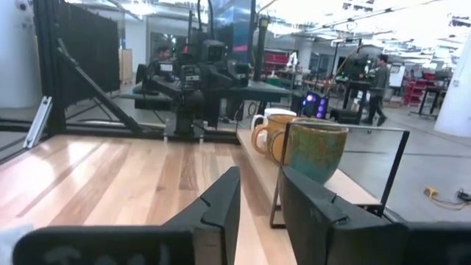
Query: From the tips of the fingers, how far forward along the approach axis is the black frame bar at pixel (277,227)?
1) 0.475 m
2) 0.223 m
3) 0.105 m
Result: 2
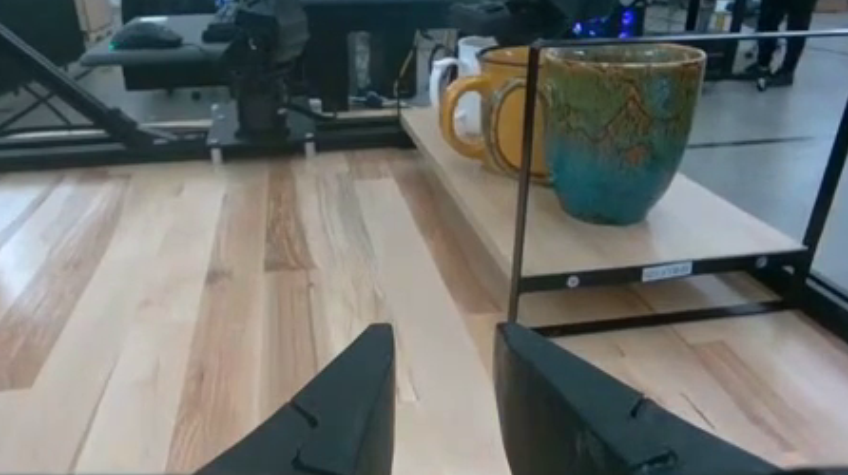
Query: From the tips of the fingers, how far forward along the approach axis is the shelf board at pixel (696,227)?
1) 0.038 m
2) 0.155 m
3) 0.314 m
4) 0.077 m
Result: 3
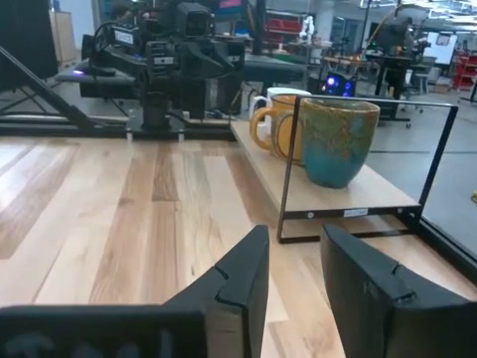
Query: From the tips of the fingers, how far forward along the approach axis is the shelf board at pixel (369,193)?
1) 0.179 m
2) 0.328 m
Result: 2
